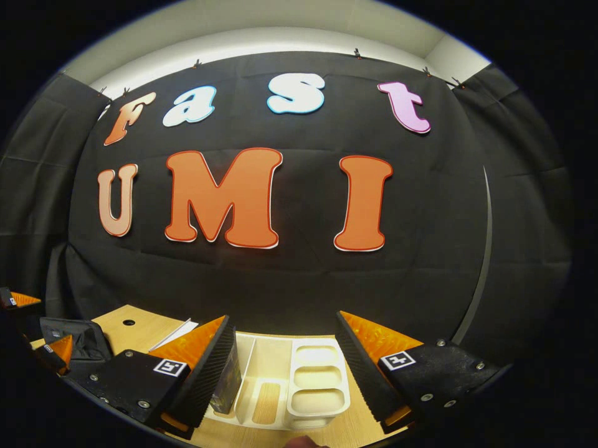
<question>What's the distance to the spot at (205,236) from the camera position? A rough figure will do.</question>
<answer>Around 0.52 metres.</answer>
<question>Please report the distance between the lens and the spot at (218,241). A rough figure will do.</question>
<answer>The camera is 0.53 metres from the spot at (218,241).</answer>
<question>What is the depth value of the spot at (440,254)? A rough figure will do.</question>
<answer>0.55 metres.</answer>
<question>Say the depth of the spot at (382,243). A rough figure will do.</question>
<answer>Maybe 0.54 metres.</answer>
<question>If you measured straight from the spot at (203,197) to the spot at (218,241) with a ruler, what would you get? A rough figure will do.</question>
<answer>Roughly 0.15 metres.</answer>
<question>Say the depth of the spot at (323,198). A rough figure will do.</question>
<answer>0.52 metres, roughly.</answer>
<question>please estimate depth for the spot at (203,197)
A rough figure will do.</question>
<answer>It's roughly 0.51 metres from the lens.</answer>
